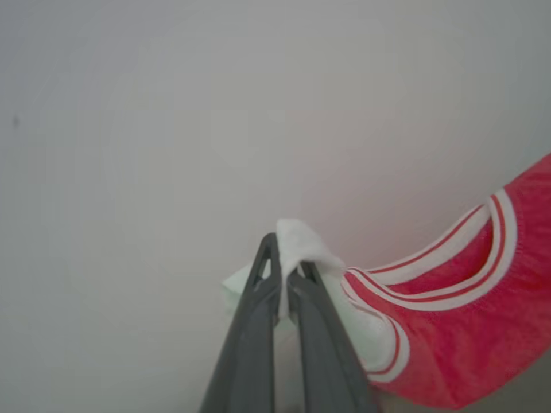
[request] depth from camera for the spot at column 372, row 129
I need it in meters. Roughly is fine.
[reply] Approximately 0.26 meters.
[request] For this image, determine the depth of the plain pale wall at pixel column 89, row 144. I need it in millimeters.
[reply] Approximately 229 millimeters.
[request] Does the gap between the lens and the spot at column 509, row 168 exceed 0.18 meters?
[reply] Yes.
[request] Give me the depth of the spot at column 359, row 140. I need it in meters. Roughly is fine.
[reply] Approximately 0.26 meters.
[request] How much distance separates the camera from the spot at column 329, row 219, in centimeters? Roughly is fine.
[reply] Approximately 28 centimeters.
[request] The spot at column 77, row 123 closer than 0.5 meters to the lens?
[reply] Yes.
